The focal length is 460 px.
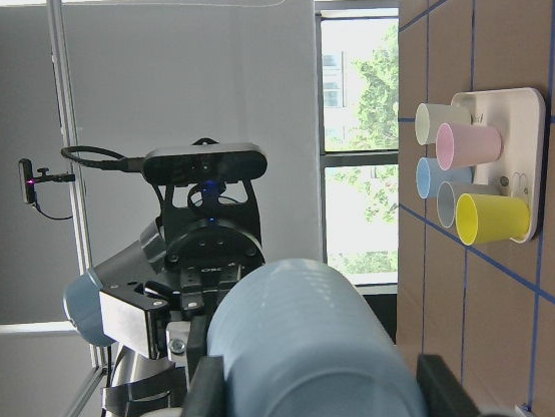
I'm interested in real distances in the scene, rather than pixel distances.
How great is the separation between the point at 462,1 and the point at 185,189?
2.455ft

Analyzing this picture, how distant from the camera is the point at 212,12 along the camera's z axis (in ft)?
7.305

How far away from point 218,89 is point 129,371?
1953 millimetres

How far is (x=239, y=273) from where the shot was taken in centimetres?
28.2

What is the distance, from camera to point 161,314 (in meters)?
0.239

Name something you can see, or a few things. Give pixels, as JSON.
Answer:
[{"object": "window", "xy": [359, 149]}]

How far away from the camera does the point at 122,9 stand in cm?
221.3

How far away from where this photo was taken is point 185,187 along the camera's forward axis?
0.325 metres

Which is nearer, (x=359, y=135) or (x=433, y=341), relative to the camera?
(x=433, y=341)

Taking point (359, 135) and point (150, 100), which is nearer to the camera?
point (150, 100)

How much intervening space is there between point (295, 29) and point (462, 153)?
174.7 cm

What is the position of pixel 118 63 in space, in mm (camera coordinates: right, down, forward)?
(-772, -705, 2272)

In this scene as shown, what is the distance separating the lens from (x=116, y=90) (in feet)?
7.557

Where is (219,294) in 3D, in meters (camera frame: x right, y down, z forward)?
(-0.032, 0.048, 0.258)

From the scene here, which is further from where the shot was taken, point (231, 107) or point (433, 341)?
point (231, 107)

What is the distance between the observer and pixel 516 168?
2.236 ft

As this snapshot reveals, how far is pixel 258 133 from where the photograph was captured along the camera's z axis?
2376mm

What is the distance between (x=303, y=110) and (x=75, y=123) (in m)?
1.304
